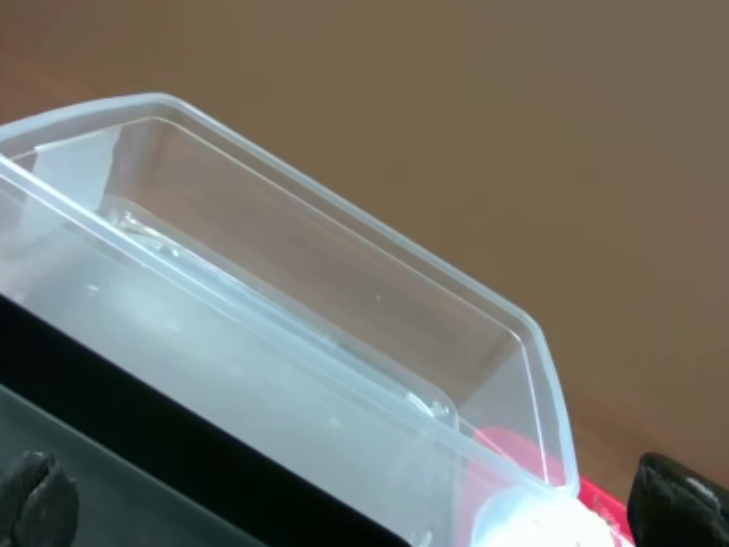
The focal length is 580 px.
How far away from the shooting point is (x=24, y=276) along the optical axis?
0.894 feet

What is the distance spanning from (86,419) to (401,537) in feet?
0.523

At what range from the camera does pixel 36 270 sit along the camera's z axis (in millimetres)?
269

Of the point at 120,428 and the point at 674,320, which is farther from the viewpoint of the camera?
the point at 674,320

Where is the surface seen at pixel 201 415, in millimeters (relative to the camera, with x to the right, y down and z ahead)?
(-79, 69, 278)

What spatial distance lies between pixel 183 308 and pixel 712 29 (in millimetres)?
501

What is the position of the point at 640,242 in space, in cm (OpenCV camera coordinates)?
(27.4, -3.1, 58.0)

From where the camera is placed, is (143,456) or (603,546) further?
(603,546)

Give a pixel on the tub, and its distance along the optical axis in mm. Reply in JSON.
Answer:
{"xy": [299, 313], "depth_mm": 443}

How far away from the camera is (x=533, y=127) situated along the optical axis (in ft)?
1.813

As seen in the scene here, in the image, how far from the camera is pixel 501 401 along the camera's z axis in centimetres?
38.1

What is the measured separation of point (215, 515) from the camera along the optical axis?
278 mm

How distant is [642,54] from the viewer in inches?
20.22

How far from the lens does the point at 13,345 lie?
26.9cm

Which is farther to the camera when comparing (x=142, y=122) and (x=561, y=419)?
(x=142, y=122)

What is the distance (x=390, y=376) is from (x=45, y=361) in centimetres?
24.9

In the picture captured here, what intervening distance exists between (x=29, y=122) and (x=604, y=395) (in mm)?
608

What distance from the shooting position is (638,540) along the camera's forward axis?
9.3 centimetres
